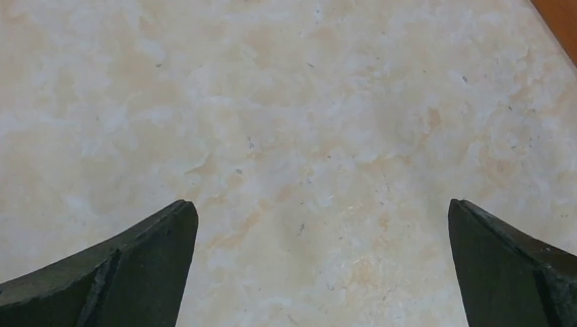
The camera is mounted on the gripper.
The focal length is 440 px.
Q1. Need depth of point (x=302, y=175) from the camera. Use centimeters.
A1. In this image, the depth of point (x=302, y=175) is roughly 37.0 centimeters.

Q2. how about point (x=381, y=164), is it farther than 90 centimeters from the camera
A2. no

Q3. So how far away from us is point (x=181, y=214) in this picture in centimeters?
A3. The distance from the camera to point (x=181, y=214) is 13.4 centimeters.

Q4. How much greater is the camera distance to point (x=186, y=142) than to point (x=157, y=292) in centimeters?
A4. Point (x=186, y=142) is more remote from the camera than point (x=157, y=292) by 24.1 centimeters.

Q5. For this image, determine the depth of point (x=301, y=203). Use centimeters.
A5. The camera's distance to point (x=301, y=203) comes out to 36.5 centimeters.

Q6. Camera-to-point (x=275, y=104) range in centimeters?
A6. The camera sees point (x=275, y=104) at a depth of 37.9 centimeters.

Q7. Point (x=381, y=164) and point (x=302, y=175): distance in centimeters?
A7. A straight line from point (x=381, y=164) to point (x=302, y=175) would be 7.3 centimeters long.

